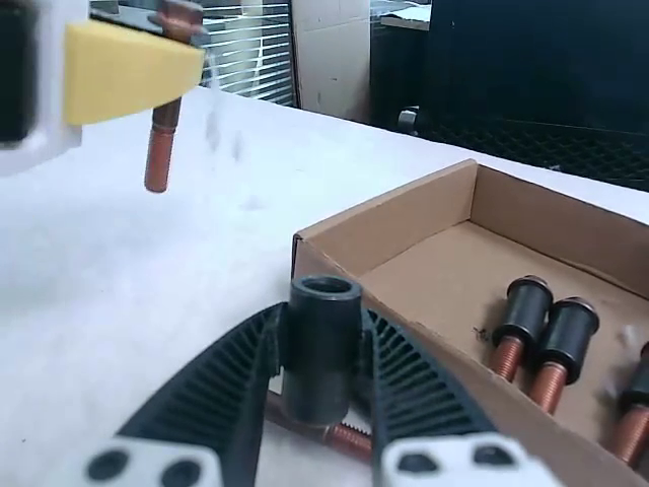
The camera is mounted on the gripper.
- Now determine: the spot at pixel (205, 257) or the spot at pixel (308, 88), which is farther from the camera?
[A] the spot at pixel (308, 88) [B] the spot at pixel (205, 257)
- [A] the spot at pixel (308, 88)
- Depth check: is the spot at pixel (27, 432) in front of the spot at pixel (102, 265) from the camera's point of view?
[A] No [B] Yes
- [B] Yes
- what depth is the spot at pixel (58, 233) at
[A] 45.7 cm [B] 27.3 cm [C] 76.7 cm [D] 128.8 cm
- [B] 27.3 cm
- Depth estimate for the spot at pixel (264, 373), please.
[A] 18.8 cm [B] 10.7 cm
- [B] 10.7 cm
- What's the distance from my viewpoint to the spot at pixel (344, 437)?
[A] 17.3 cm [B] 7.9 cm
- [A] 17.3 cm
- What is the true 3D distance from the spot at pixel (58, 233) to the spot at pixel (344, 437)?
[A] 43.0 cm [B] 10.3 cm [C] 88.0 cm [D] 21.1 cm
- [D] 21.1 cm
